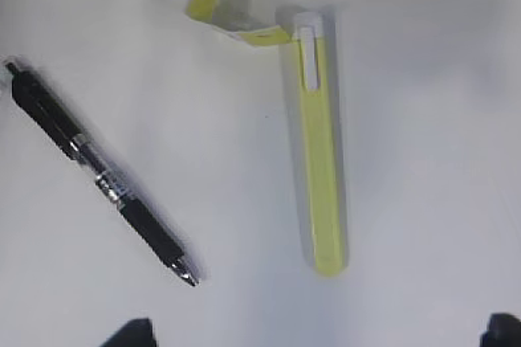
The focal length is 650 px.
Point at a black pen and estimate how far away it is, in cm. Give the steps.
Pixel: (31, 94)
Edges: (6, 66), (197, 283)
Apparent span = sqrt((197 - 6)**2 + (283 - 66)**2) = 289 px
True span ~ 14.8 cm
Depth = focal length * true span / apparent span = 650 * 14.8 / 289 = 33.3 cm
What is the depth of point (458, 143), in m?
0.32
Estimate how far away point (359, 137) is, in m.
0.32
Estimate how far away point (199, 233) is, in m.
0.34
